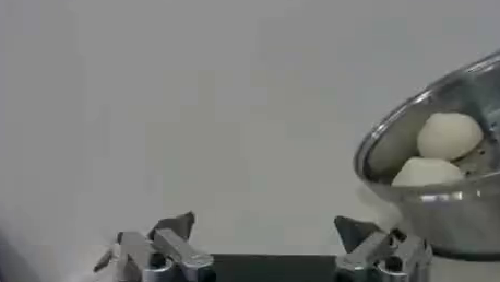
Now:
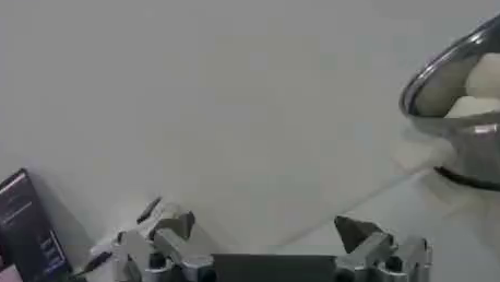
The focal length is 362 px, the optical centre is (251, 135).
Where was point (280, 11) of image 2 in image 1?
out of view
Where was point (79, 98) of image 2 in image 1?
[99, 84]
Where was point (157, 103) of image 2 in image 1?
[177, 89]
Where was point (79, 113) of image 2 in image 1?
[99, 98]
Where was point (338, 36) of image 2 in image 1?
[361, 25]
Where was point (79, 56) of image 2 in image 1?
[99, 41]
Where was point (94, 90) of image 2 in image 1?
[114, 75]
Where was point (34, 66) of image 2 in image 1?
[55, 50]
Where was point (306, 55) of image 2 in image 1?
[327, 43]
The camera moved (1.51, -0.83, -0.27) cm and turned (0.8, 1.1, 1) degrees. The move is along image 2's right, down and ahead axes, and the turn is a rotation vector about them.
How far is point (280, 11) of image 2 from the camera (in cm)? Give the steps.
Match in image 1: out of view, so can't triangulate
Estimated depth ≈ 43.3 cm
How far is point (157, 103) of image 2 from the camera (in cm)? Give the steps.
Match in image 1: (177, 89)
Lens distortion: small
With the camera's turn undone = (177, 89) rotated by (-0.8, -1.1, -1) degrees = (169, 95)
Shift in x = 169 - 157 = 12 px
Pixels from centre = 169 - 251 = -82 px
Depth = (focal length × move right - pixels from centre × move ahead) / shift = (362 × 1.51 - (-82) × (-0.27)) / 12 = (546.62 - 22.14) / 12 = 524.48 / 12 = 43.7 cm
